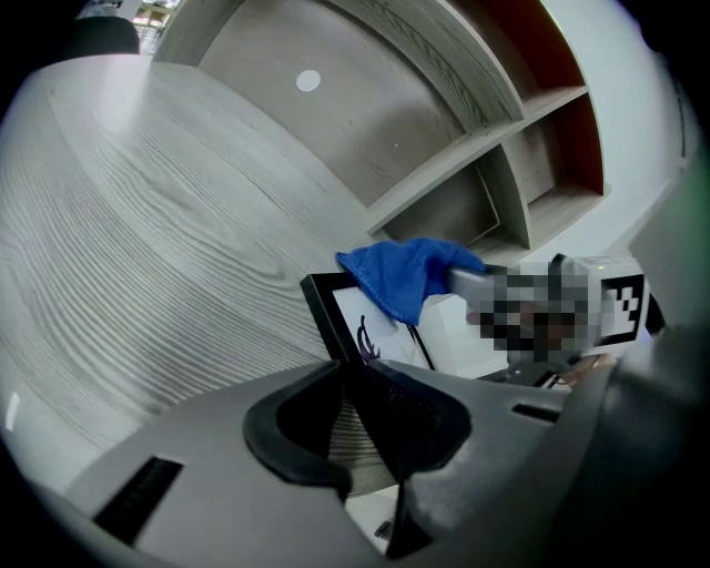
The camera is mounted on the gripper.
What distance is the surface at column 487, row 214 from the camera at?
A) 21.7cm B) 35.6cm
B)

In the actual world, the surface at column 247, row 292 is how far from the surface at column 239, row 356?
A) 1.9cm B) 3.6cm C) 1.0cm D) 0.5cm
B)

How far away from the viewer does the surface at column 413, row 382 sit?
A) 14.1cm B) 6.8cm
B)

